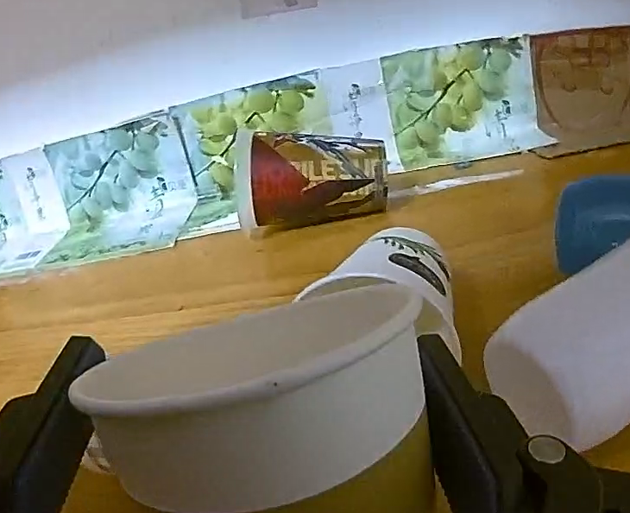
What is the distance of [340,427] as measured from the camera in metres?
0.073

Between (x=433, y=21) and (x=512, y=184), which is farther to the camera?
(x=433, y=21)

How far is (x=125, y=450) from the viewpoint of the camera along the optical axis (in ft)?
0.242

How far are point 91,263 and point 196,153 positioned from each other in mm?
154

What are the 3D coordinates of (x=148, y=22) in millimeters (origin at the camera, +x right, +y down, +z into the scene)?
(-157, -223, 456)

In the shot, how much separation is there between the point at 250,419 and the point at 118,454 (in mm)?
25

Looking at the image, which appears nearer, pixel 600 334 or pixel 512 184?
pixel 600 334

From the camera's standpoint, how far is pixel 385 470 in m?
0.078

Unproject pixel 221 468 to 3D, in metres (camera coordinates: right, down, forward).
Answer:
(-0.012, 0.030, 0.070)

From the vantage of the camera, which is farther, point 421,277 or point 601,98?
point 601,98

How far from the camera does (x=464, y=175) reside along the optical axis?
1.480ft

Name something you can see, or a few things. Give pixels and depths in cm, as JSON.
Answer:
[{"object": "plain white cup", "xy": [604, 338], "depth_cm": 16.2}, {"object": "brown-sleeved paper cup", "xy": [293, 510], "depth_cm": 7.2}, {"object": "red cup", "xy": [311, 178], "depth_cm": 38.4}]

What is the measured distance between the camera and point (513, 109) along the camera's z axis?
498mm

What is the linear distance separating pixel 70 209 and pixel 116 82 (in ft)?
0.505

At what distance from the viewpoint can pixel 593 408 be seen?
0.152m

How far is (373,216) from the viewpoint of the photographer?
0.414m

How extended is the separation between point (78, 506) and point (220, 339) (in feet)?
0.522

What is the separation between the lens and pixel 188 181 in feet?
1.730
